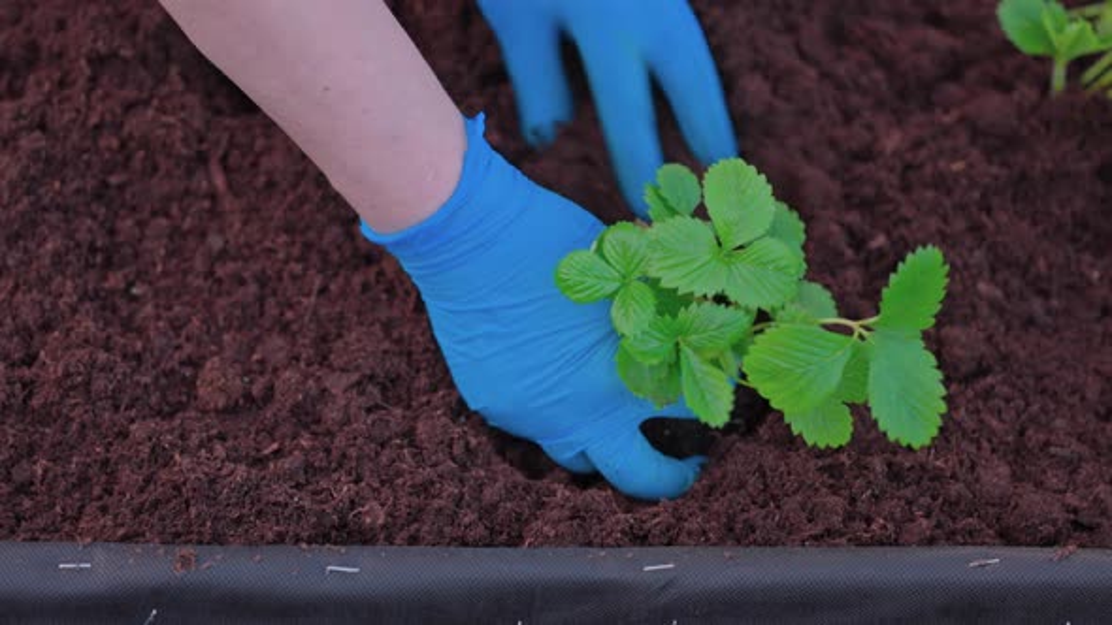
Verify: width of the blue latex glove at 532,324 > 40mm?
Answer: yes
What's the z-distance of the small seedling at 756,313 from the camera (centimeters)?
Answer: Estimated at 72.1cm.
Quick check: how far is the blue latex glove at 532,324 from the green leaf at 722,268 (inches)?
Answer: It's about 4.5in.
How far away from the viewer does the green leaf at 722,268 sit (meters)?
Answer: Maybe 0.667m.
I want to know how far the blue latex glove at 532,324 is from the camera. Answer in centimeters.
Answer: I'd estimate 74.9cm.
